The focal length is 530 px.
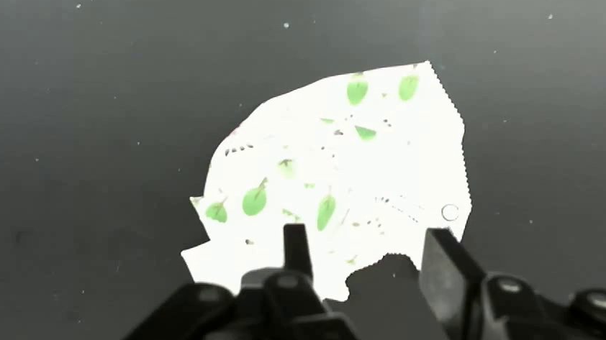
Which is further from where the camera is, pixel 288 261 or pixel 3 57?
pixel 3 57

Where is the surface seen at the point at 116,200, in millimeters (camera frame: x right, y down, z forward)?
(-116, 19, 320)

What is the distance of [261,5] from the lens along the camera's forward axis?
0.303 metres

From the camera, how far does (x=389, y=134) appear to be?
310 mm

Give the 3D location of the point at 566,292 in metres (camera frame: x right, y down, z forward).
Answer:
(0.159, 0.074, 0.326)

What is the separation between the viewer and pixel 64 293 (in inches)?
12.96

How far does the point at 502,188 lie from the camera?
31.7 centimetres

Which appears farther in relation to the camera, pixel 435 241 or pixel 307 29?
pixel 307 29

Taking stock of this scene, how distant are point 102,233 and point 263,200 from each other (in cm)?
10.4

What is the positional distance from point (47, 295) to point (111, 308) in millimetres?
43

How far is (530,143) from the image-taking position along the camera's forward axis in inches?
12.32

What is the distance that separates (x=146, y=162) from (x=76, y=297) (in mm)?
102

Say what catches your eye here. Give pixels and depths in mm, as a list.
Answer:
- cloth (384, 169): 313 mm

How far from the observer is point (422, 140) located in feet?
1.022

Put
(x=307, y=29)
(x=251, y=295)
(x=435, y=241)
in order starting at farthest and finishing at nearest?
1. (x=307, y=29)
2. (x=435, y=241)
3. (x=251, y=295)

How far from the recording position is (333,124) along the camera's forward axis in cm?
30.9

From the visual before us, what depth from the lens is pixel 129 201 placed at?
1.049ft

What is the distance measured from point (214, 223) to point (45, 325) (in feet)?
0.443
